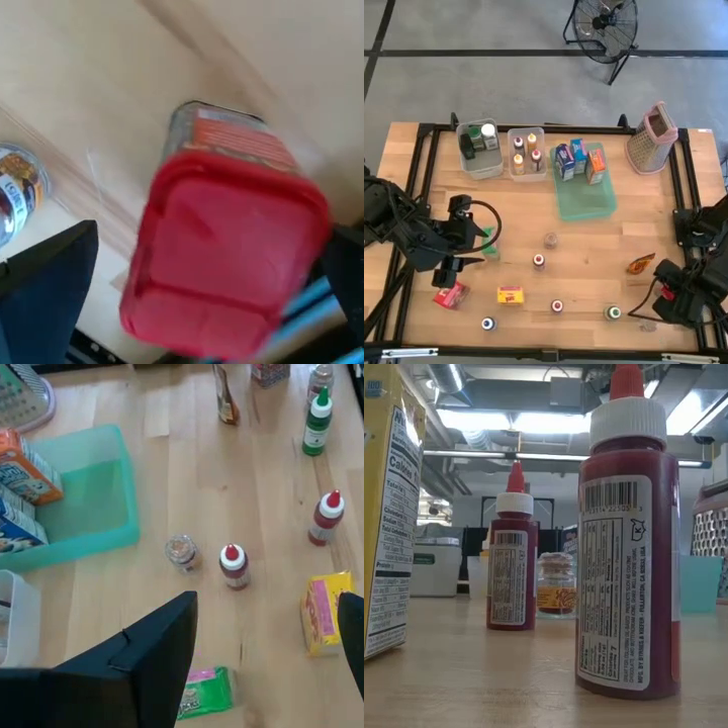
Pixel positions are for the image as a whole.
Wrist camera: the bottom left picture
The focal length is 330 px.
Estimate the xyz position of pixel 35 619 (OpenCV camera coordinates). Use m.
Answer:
(-0.199, 0.102, 0.489)

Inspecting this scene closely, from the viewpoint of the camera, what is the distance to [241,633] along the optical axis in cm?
42.5

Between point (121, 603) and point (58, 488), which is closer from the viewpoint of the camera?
point (121, 603)

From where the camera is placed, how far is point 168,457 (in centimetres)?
56.2

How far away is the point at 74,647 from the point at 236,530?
27.7 centimetres

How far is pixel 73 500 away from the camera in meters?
0.568

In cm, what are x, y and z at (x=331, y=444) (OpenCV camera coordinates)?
(24.3, -16.7, 50.3)

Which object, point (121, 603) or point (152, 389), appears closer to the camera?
point (121, 603)

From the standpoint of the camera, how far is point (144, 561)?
497 millimetres

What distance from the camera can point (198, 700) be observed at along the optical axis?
293 millimetres

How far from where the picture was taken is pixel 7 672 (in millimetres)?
39

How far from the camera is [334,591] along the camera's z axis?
29.8 centimetres

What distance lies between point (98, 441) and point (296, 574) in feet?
1.225

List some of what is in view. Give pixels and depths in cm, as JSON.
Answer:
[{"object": "green packet", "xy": [206, 692], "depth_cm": 29.4}]

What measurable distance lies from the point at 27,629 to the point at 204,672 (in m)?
0.276

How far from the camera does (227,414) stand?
0.540 meters

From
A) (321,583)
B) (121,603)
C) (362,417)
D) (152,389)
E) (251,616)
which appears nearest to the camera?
(321,583)

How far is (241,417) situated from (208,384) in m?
0.103
